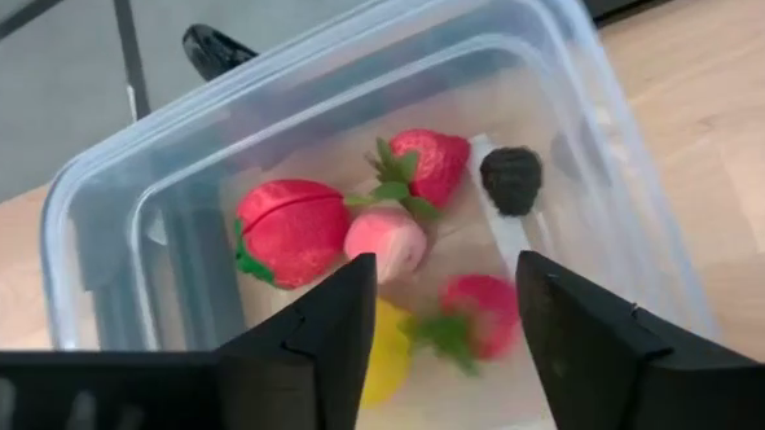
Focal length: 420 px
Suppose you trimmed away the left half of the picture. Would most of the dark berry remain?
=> yes
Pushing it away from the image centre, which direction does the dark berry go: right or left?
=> right
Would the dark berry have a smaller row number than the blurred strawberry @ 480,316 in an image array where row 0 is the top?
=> yes
